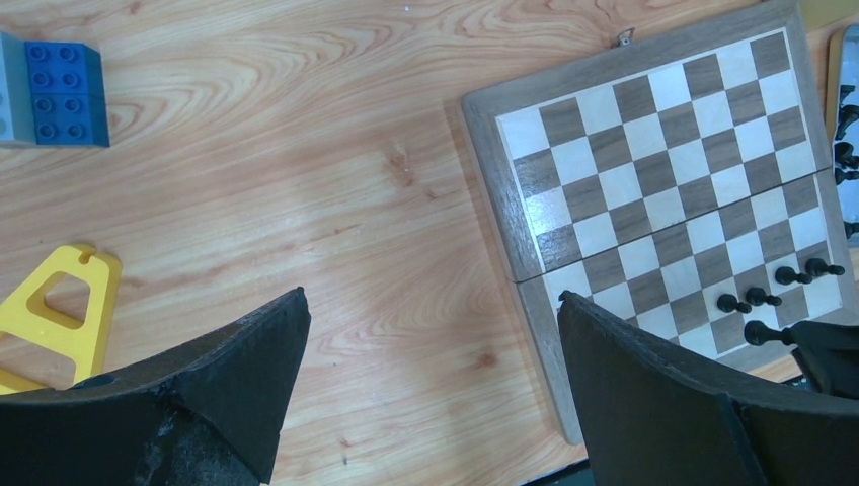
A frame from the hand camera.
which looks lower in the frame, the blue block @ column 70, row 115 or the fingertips The fingertips.
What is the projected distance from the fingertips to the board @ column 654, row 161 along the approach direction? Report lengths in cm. 18.5 centimetres.
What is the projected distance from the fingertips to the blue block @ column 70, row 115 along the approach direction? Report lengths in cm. 16.1 centimetres.
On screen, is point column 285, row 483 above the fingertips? No.
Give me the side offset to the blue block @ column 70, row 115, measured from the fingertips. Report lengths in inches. 9.3 inches to the left.
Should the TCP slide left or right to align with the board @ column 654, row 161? Right.
